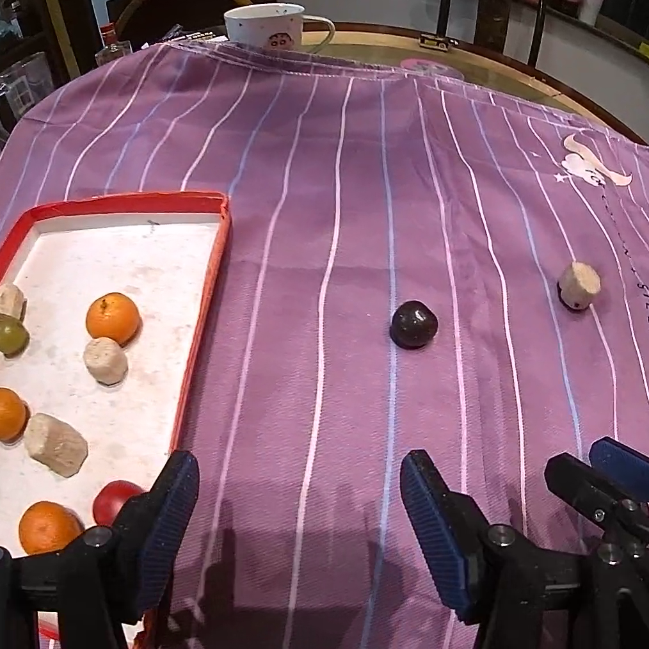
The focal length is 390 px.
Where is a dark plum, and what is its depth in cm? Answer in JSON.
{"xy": [413, 324], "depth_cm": 22.3}
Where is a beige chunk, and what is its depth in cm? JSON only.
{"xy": [580, 287], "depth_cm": 22.8}
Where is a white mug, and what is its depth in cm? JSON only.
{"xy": [267, 25], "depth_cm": 34.3}
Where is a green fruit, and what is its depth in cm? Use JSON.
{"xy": [11, 336], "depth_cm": 22.6}
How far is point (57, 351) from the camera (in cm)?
23.8
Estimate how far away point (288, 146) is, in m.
0.336
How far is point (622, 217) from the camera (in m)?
0.302
